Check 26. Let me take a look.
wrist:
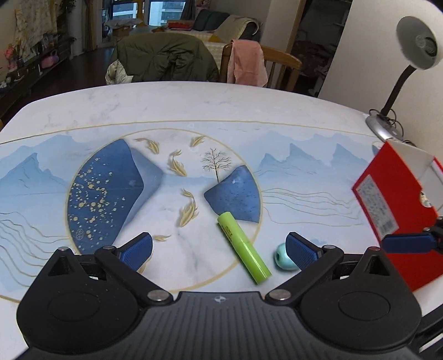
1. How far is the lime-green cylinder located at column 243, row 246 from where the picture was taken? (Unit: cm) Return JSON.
{"answer_cm": 19.9}
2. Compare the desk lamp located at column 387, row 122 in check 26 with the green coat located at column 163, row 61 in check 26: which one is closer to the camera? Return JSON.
{"answer": "desk lamp"}
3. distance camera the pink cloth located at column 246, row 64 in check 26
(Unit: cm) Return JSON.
{"answer_cm": 93.6}
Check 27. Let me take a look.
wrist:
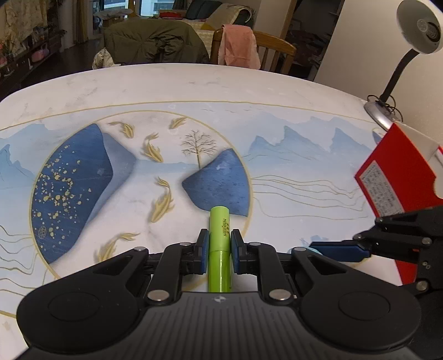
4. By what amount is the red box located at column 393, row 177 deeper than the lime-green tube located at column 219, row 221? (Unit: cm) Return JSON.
{"answer_cm": 3.7}
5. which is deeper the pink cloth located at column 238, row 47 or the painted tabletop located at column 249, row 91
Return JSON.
{"answer": "pink cloth"}
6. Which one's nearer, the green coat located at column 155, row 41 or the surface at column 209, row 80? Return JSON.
{"answer": "surface at column 209, row 80"}
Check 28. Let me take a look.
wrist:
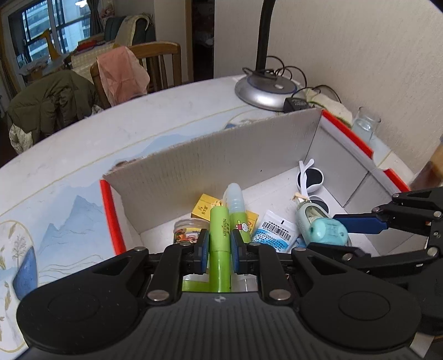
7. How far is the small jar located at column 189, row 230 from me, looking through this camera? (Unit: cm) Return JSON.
{"answer_cm": 20.5}
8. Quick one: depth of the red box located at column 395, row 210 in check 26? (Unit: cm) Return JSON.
{"answer_cm": 21.2}
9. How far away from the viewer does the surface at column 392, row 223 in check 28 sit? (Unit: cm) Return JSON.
{"answer_cm": 12.7}
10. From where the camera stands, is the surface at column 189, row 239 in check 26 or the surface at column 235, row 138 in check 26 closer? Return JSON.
{"answer": "surface at column 189, row 239 in check 26"}
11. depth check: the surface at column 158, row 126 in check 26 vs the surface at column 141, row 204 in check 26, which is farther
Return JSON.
{"answer": "surface at column 158, row 126 in check 26"}
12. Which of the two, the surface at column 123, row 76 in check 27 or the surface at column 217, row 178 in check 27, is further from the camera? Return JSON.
{"answer": "surface at column 123, row 76 in check 27"}
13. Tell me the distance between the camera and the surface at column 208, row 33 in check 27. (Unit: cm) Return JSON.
{"answer_cm": 141.1}
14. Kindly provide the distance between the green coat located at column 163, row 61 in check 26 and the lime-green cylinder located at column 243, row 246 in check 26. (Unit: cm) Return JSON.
{"answer_cm": 109.9}
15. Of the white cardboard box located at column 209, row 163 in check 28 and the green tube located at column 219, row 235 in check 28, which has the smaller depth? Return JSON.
{"answer": "green tube"}
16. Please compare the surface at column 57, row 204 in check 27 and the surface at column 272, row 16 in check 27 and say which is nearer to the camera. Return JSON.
{"answer": "surface at column 57, row 204 in check 27"}
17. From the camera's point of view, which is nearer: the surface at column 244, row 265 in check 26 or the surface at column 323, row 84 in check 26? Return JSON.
{"answer": "surface at column 244, row 265 in check 26"}
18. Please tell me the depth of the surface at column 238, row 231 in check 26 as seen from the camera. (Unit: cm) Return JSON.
{"answer_cm": 20.9}
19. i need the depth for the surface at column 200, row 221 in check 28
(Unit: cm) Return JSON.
{"answer_cm": 21.6}
